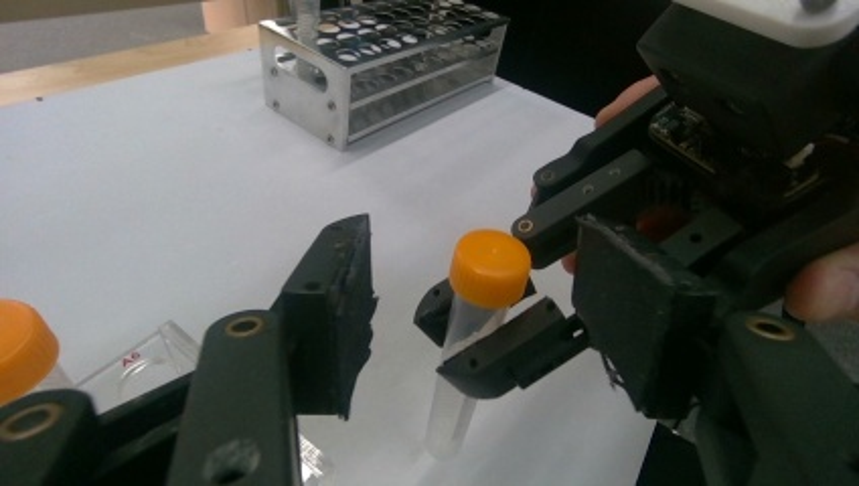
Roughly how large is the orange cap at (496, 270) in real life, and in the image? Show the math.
Actual span ≈ 2.0 cm
Endpoints: (454, 258), (527, 279)
Apparent span = √((527 - 454)² + (279 - 258)²) = 76 px
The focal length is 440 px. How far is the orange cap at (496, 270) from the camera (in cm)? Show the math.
Distance = focal length · actual span / apparent span = 440 · 2.0 / 76 = 11.6 cm
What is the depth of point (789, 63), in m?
0.098
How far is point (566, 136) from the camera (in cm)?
45.2
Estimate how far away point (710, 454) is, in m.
0.065
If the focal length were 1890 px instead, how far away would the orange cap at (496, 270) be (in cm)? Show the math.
Distance = focal length · actual span / apparent span = 1890 · 2.0 / 76 = 49.7 cm
